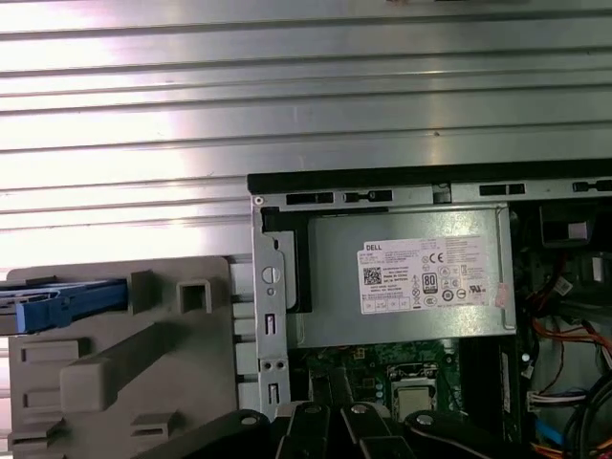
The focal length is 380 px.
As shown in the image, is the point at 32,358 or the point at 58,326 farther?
the point at 32,358

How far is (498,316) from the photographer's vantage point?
0.224 meters

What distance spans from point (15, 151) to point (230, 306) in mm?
269

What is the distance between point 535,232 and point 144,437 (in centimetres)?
36.3

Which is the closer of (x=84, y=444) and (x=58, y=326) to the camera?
(x=58, y=326)

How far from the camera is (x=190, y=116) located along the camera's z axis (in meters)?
0.383

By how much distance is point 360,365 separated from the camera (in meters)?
0.357

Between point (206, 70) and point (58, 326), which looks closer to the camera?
point (58, 326)

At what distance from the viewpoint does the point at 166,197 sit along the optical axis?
14.97 inches

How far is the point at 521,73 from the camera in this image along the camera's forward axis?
15.49 inches

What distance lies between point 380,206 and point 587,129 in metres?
0.324

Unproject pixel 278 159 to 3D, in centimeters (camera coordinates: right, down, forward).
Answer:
(-2.8, -7.6, 38.4)

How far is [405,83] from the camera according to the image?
0.390 metres

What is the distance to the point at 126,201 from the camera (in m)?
0.379

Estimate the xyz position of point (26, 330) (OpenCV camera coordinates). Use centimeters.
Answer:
(-15.9, 5.5, 21.2)

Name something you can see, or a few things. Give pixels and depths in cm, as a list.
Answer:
- table (143, 48): 38.4 cm

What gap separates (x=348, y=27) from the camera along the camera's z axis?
15.35 inches

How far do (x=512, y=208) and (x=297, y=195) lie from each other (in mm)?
137
